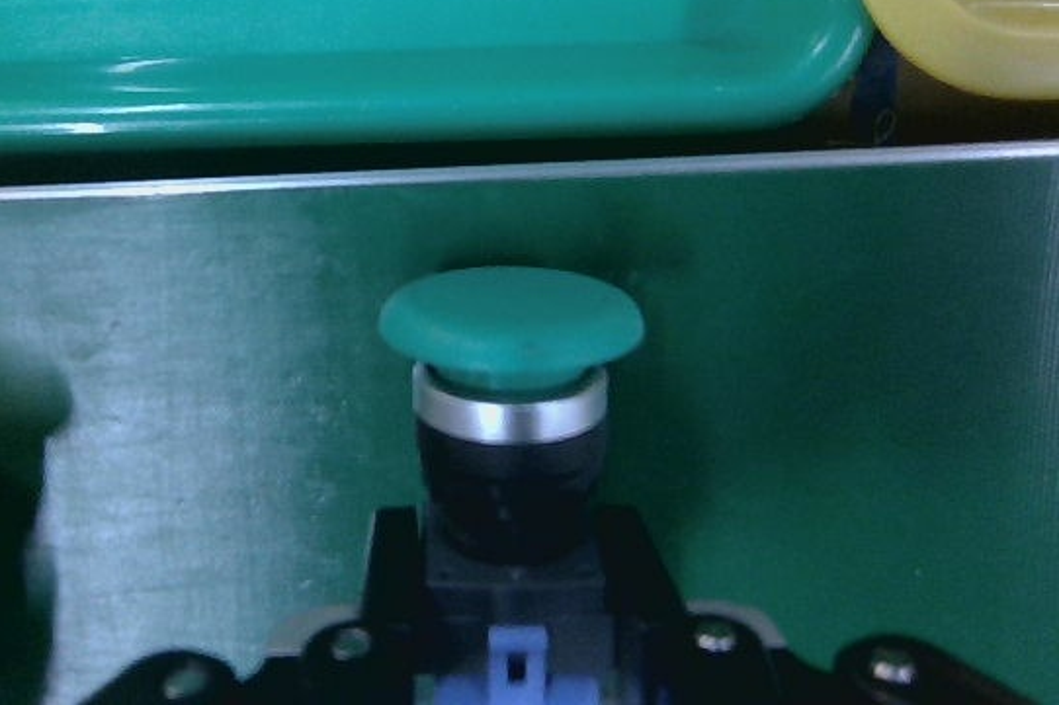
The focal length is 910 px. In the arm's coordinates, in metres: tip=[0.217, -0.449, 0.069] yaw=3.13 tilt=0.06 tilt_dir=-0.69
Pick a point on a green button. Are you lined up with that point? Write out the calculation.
Green button: pixel (501, 329)
Going straight down, the gripper lands at: (504, 563)
Offset right in the image ≈ -0.001 m
Offset up in the image ≈ 0.046 m
Image right, in the arm's axes = (cos(yaw), sin(yaw)) = (cos(3.13), sin(3.13)) = (-1.000, 0.012)
Image up, in the arm's axes = (-sin(yaw), cos(yaw)) = (-0.012, -1.000)
Move = offset right * image right + offset up * image up = -0.001 * (-1.000, 0.012) + 0.046 * (-0.012, -1.000) = (0.000, -0.046) m
Goal = tip + move = (0.217, -0.449) + (0.000, -0.046) = (0.217, -0.495) m
Length of the move = sqrt(0.000^2 + (-0.046)^2) = 0.046 m
Lined up (within 0.02 m)? 0.046 >= 0.02, so no
